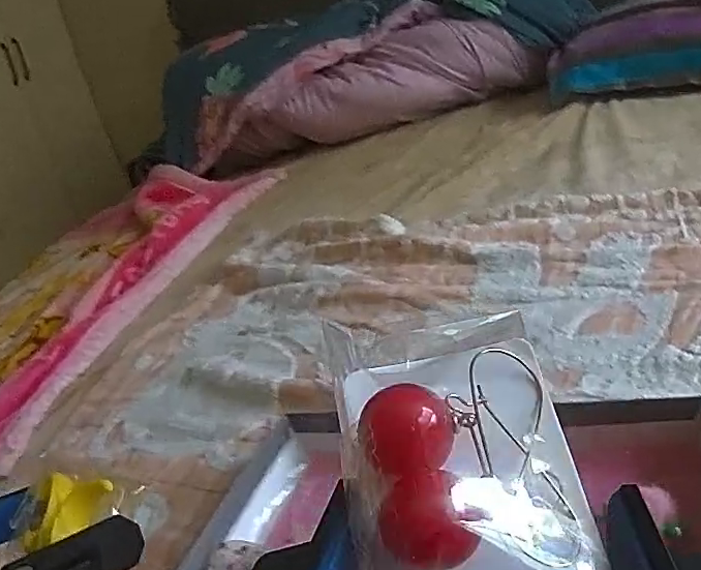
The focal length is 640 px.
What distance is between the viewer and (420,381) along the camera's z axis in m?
0.138

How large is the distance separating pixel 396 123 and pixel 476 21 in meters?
0.283

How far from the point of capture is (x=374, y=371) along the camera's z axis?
0.142 m

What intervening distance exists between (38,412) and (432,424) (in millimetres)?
768

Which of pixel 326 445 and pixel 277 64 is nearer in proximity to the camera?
pixel 326 445

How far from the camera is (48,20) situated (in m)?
2.589

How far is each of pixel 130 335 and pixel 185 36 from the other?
1849 millimetres

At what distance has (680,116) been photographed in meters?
0.882

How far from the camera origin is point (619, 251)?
1.898 feet

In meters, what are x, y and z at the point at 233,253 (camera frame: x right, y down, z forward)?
(-0.186, -0.050, 0.989)

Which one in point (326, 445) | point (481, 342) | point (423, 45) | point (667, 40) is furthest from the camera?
point (423, 45)

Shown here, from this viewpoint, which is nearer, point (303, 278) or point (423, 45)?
point (303, 278)

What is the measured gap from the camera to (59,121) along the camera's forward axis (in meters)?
2.670

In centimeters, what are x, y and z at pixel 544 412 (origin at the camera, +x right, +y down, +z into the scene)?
(4.0, 2.6, 12.6)

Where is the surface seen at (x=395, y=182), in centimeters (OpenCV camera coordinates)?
(7.0, -16.7, 102.7)

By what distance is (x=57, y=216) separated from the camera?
264.8 centimetres

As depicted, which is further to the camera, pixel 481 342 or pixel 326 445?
pixel 326 445

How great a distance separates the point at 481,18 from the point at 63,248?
1.153 meters

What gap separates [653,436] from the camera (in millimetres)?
341

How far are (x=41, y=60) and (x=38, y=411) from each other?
242.1 cm

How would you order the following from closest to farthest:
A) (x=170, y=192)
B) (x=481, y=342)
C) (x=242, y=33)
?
(x=481, y=342) < (x=170, y=192) < (x=242, y=33)

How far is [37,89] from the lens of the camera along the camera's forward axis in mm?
2558

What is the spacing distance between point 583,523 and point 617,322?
0.413 meters
